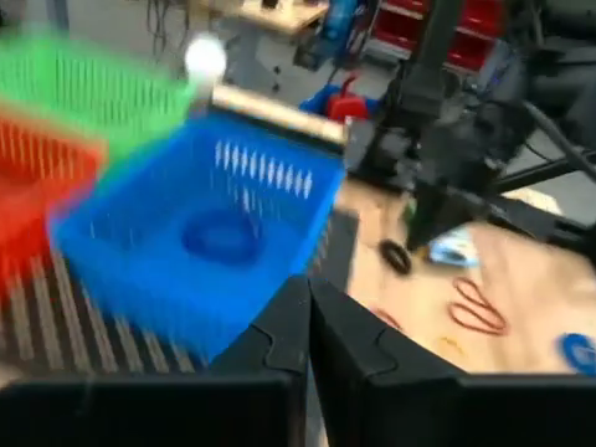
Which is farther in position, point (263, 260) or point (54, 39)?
point (54, 39)

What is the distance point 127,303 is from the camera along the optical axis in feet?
0.636

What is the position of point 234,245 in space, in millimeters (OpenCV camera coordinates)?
(-42, 14, 262)

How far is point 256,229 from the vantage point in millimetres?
282

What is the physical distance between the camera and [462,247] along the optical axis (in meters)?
0.551

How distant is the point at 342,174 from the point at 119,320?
6.49 inches

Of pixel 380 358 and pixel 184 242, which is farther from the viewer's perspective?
pixel 184 242

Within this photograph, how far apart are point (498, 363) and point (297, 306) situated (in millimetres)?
440

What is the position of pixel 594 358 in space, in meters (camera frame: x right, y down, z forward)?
(0.341, 0.156, 0.482)

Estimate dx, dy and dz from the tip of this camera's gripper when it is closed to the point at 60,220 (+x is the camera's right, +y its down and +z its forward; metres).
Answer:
(-0.107, -0.021, 0.060)

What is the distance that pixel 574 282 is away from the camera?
1.990ft

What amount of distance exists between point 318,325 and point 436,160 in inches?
14.19

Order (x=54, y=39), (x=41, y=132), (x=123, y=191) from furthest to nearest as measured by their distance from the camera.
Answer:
(x=54, y=39) → (x=41, y=132) → (x=123, y=191)

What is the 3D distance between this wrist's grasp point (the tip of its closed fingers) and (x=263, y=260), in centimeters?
15.4

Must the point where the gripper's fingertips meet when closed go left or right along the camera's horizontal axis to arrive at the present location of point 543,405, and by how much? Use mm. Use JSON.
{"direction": "right", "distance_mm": 19}

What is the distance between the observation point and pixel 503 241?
0.641 meters

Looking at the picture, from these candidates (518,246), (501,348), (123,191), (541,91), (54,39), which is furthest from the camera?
(518,246)

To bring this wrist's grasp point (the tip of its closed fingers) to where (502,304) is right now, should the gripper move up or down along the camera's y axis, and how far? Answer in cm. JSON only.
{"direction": "down", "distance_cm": 8.3}

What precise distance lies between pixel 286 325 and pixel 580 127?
1.145ft

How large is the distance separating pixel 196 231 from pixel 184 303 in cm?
8.8

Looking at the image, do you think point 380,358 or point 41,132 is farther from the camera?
point 41,132

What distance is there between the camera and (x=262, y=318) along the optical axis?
7.7 cm

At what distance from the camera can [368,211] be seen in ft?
1.965

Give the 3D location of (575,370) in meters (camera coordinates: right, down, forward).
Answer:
(0.312, 0.166, 0.469)

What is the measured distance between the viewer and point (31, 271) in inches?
8.15

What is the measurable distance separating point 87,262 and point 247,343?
135 millimetres

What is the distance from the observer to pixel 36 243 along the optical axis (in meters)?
0.197
